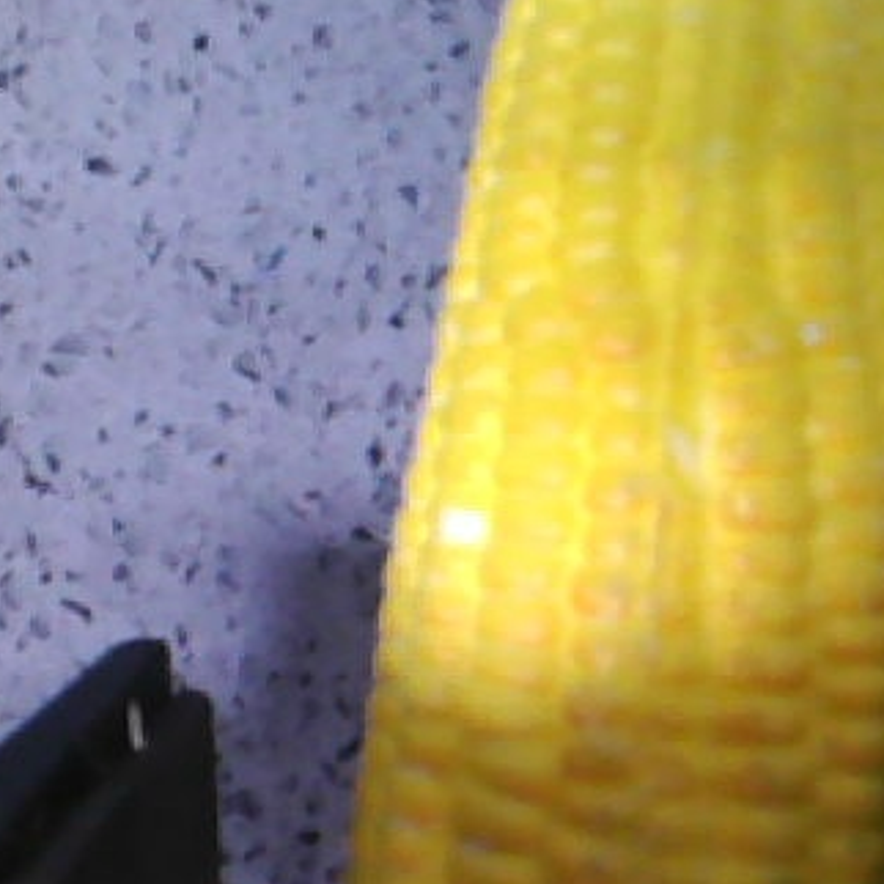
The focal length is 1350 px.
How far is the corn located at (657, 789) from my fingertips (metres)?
0.019 m
